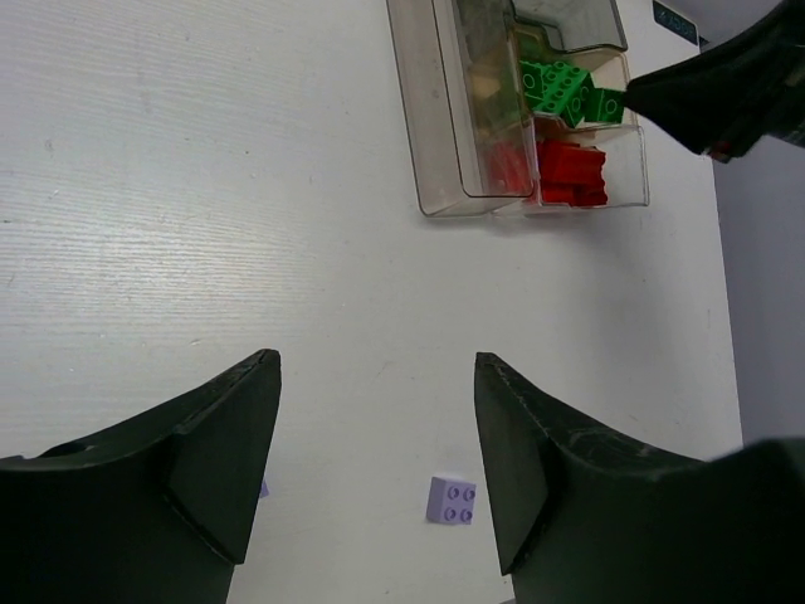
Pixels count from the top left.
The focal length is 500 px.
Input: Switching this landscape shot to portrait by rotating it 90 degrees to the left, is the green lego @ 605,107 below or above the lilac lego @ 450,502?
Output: Above.
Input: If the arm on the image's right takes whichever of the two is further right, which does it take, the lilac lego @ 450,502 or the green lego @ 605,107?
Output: The green lego.
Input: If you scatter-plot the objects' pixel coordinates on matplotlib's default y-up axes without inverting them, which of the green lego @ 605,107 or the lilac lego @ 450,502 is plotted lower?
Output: The green lego.
